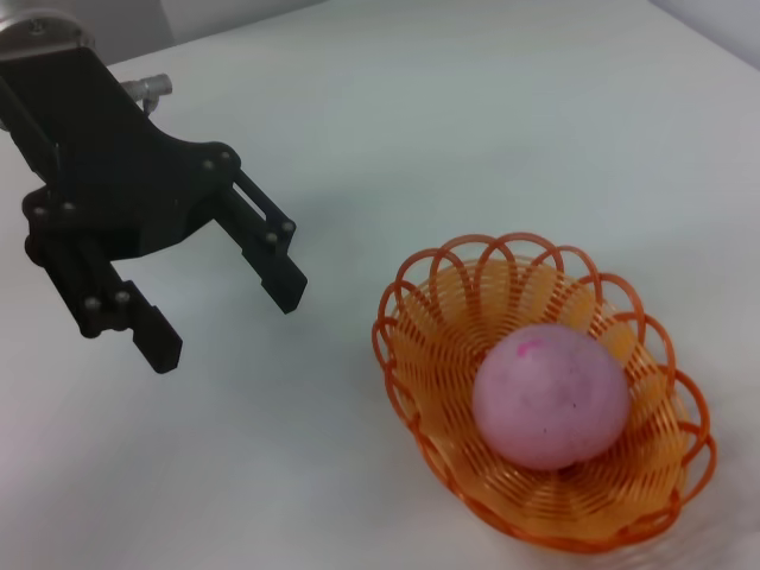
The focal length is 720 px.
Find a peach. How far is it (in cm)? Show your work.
Location: (550, 396)
Edge pixels: (482, 364), (620, 434)
Size in the image = sqrt((620 - 482)^2 + (434 - 364)^2) = 155 px
Actual size ≈ 6.4 cm
Depth = focal length * actual size / size in the image = 720 * 6.4 / 155 = 29.7 cm
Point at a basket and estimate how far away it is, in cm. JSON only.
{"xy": [428, 334], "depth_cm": 37.8}
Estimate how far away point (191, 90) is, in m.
0.637
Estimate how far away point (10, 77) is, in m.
0.294
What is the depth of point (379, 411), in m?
0.369
